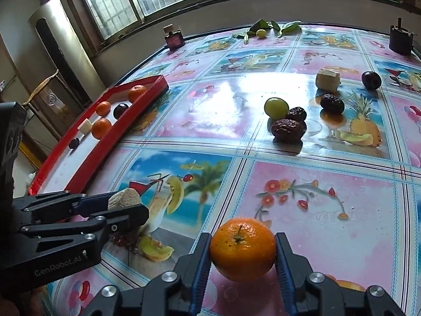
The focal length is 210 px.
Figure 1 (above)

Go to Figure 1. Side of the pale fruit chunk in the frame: right.
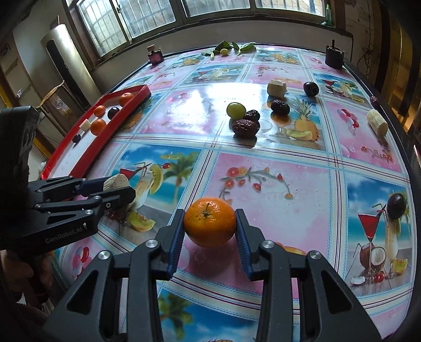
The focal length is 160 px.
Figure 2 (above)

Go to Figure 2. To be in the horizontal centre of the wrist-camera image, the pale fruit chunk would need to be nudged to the left.
